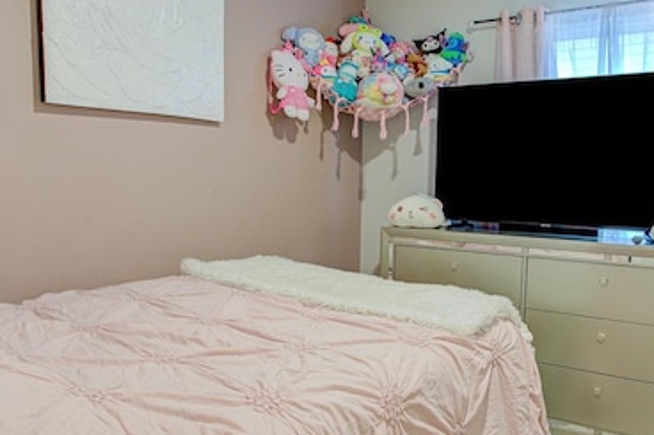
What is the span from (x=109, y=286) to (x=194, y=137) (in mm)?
776

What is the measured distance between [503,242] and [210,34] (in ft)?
5.44

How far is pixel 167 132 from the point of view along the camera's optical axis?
8.21ft

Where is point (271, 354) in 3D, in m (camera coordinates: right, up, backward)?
(-0.14, -0.35, -1.42)

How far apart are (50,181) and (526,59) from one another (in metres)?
2.31

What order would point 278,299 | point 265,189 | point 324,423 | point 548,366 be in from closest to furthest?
point 324,423
point 278,299
point 548,366
point 265,189

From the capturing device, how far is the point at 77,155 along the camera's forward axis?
2213 mm

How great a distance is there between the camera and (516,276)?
2.43 meters

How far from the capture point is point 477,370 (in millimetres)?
1508

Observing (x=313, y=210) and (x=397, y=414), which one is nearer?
(x=397, y=414)

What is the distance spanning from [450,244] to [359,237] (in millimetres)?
1036

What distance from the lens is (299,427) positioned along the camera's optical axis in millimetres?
1068

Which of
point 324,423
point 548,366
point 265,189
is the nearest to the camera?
point 324,423

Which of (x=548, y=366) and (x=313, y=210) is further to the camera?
(x=313, y=210)

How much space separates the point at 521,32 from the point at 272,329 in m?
2.19

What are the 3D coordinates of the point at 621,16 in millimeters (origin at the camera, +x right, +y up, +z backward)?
(1474, 1005, -2559)

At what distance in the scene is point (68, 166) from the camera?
2.19 metres

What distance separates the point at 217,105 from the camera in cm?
265

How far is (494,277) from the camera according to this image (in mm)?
2495

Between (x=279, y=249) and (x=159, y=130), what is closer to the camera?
(x=159, y=130)

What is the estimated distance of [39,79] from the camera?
2.08m

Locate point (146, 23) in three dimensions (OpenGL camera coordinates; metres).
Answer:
(-0.72, 0.79, -2.33)

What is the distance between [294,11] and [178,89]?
924mm
